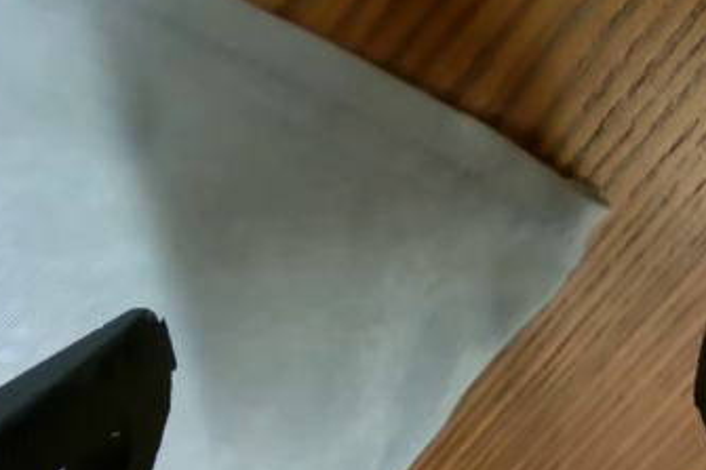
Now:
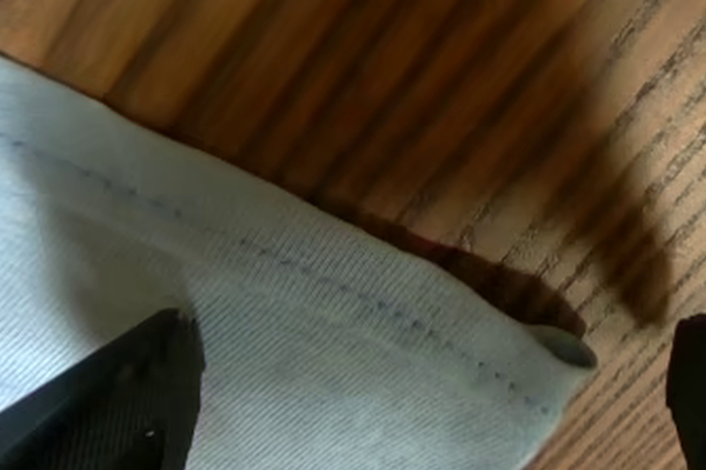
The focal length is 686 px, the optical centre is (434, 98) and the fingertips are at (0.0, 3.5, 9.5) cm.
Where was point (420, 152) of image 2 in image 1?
[473, 31]
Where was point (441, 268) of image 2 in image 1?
[488, 126]
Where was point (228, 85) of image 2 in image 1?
out of view
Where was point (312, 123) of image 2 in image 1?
[390, 6]
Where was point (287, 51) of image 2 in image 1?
out of view
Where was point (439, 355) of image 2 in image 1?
[484, 198]
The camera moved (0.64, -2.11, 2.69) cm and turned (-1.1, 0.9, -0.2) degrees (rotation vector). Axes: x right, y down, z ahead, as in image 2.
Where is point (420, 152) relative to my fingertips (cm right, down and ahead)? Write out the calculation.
In image 1: (473, 31)
Lens distortion: small
Corrected for the turn = (473, 31) rotated by (1.1, -0.9, 0.2) degrees = (463, 18)
Disparity in y = 18 - 152 = -134 px
Pixels from centre = 18 - 98 = -80 px
Depth = (focal length × move down - pixels from centre × move ahead) / disparity = (686 × (-2.11) - (-80) × 2.69) / (-134) = (-1447.46 - (-215.2)) / (-134) = -1232.26 / (-134) = 9.2 cm
Right of the camera = (x - centre x) × depth / focal length = (420 - 434) × 9.2 / 686 = -0.2 cm
Down from the camera = (y - centre y) × depth / focal length = (152 - 98) × 9.2 / 686 = 0.7 cm
From the fingertips = (right, down, depth) - fingertips = (-0.2, 0.7, 9.2) - (0.0, 3.5, 9.5) = (-0.2, -2.8, -0.3) cm
Between the fingers? no
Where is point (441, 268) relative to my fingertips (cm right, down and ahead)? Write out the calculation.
In image 1: (488, 126)
Lens distortion: small
Corrected for the turn = (488, 126) rotated by (1.1, -0.9, 0.2) degrees = (477, 113)
Disparity in y = 113 - 268 = -155 px
Pixels from centre = 113 - 98 = 15 px
Depth = (focal length × move down - pixels from centre × move ahead) / disparity = (686 × (-2.11) - 15 × 2.69) / (-155) = (-1447.46 - 40.35) / (-155) = -1487.81 / (-155) = 9.6 cm
Right of the camera = (x - centre x) × depth / focal length = (441 - 434) × 9.6 / 686 = 0.1 cm
Down from the camera = (y - centre y) × depth / focal length = (268 - 98) × 9.6 / 686 = 2.4 cm
From the fingertips = (right, down, depth) - fingertips = (0.1, 2.4, 9.6) - (0.0, 3.5, 9.5) = (0.1, -1.1, 0.1) cm
Between the fingers? maybe
